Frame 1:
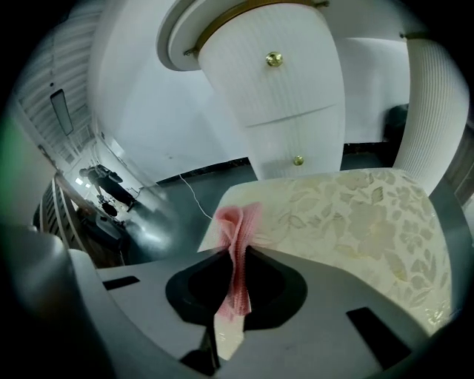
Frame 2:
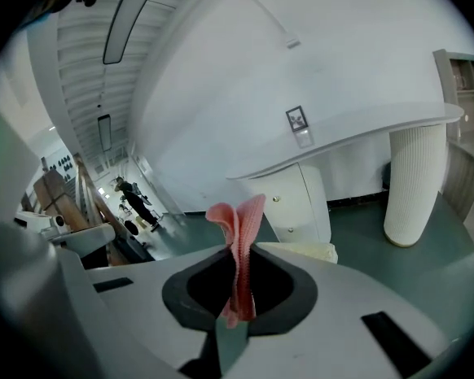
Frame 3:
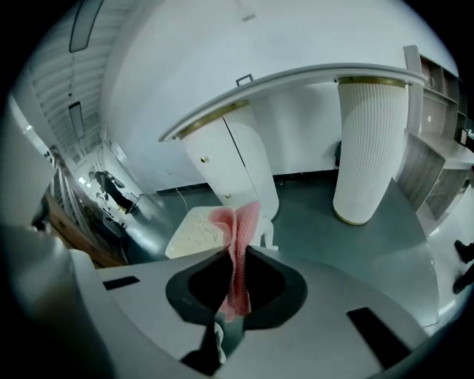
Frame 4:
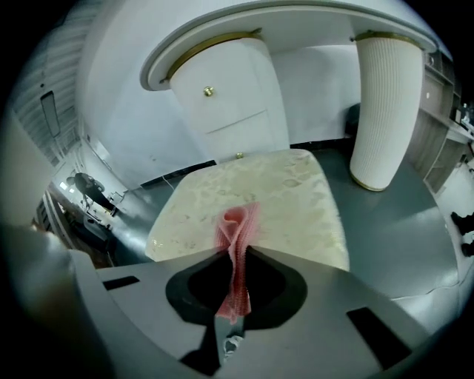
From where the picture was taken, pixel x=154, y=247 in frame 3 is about 1144 millimetres away.
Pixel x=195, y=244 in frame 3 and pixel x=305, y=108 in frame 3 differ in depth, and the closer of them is pixel x=195, y=244 in frame 3.
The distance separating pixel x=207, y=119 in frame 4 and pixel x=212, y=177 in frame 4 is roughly 206 millimetres.
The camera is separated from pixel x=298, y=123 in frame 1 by 195 millimetres.
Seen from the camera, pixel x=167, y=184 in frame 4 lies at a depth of 1467 millimetres.
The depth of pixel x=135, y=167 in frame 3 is 1960 millimetres.
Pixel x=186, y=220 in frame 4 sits 175 millimetres from the camera.
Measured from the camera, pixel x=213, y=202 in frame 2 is 1859 millimetres away.
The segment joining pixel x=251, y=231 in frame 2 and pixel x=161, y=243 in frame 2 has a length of 2837 millimetres.
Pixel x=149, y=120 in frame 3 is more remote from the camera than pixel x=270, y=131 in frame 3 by 274 millimetres.
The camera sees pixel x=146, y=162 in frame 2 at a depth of 2441 millimetres.
